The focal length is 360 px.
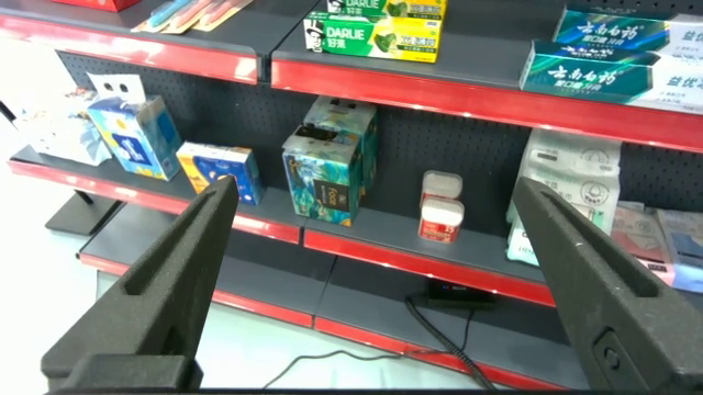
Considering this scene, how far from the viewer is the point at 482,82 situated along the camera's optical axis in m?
0.44

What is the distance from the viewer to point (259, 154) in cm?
90.7

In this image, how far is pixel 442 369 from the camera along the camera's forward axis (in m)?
1.04

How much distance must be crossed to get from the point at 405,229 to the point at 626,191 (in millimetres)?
495

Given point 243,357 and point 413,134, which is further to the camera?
point 243,357

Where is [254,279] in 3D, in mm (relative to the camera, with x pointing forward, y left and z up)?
(1045, 286, -216)

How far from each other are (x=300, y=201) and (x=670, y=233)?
0.74 metres

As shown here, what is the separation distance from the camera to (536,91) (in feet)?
1.41

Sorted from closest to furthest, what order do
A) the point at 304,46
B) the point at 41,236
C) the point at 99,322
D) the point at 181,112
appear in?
the point at 99,322 → the point at 304,46 → the point at 181,112 → the point at 41,236

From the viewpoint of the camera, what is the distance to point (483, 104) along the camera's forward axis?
44.8 centimetres

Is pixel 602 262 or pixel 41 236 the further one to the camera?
pixel 41 236

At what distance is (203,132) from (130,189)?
9.21 inches

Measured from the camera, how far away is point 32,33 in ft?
1.88

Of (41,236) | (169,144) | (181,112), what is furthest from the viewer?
(41,236)

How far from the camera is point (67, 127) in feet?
2.73

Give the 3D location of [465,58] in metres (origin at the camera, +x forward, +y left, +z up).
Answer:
(0.483, -0.151, 0.197)

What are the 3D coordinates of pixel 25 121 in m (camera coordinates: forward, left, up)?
(0.858, 0.787, 0.203)

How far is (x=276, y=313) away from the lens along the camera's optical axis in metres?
1.01

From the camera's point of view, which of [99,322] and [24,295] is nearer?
[99,322]

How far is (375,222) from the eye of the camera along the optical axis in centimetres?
77.7

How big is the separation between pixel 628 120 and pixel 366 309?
0.76m

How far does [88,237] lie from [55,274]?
5.95 inches

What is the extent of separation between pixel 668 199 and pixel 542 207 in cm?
92.5
